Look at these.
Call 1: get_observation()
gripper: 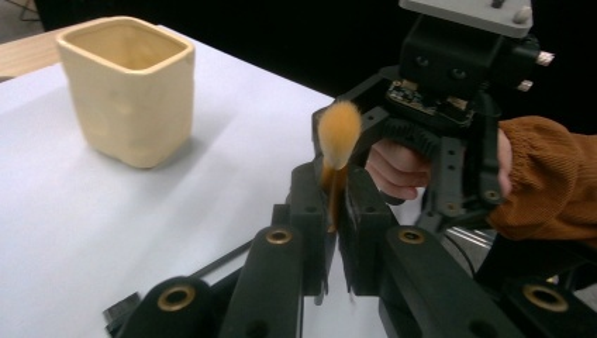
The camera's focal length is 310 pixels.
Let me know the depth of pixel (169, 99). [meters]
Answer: The camera is separated from pixel (169, 99) by 0.265 m.
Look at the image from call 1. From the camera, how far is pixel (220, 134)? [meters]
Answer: The estimated depth of pixel (220, 134) from the camera is 0.369 m.
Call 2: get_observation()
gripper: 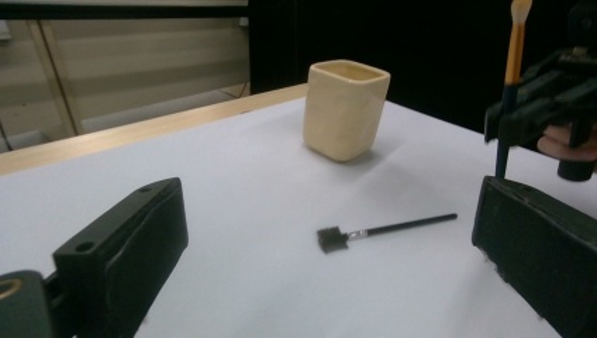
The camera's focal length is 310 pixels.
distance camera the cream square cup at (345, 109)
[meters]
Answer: Seen from the camera, the cream square cup at (345, 109) lies at a depth of 0.356 m.
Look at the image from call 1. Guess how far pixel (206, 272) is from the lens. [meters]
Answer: Pixel (206, 272) has a depth from the camera of 0.246 m.
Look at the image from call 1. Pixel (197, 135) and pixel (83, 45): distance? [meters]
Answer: Between pixel (197, 135) and pixel (83, 45), the distance is 0.137 m.
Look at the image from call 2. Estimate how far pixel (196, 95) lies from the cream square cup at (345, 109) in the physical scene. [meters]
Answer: The vector from the cream square cup at (345, 109) to pixel (196, 95) has a length of 1.500 m.
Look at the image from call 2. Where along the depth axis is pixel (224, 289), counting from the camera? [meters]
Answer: Pixel (224, 289) appears at a camera distance of 0.231 m.
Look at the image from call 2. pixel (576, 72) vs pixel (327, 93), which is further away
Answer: Out of pixel (576, 72) and pixel (327, 93), the one further from the camera is pixel (327, 93).
